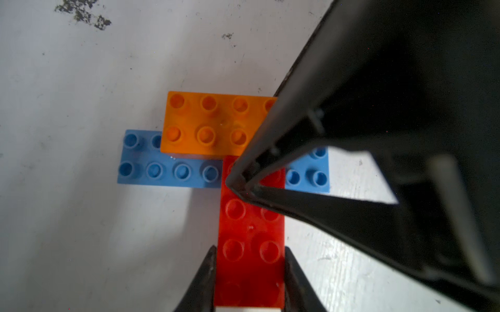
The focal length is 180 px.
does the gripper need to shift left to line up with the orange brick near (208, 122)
Yes.

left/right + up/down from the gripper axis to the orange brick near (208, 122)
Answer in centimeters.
Left 2.1 cm; up 6.0 cm.

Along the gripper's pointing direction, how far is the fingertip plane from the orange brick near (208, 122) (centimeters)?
2.7 cm.

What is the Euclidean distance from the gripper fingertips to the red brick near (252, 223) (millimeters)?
21 mm.

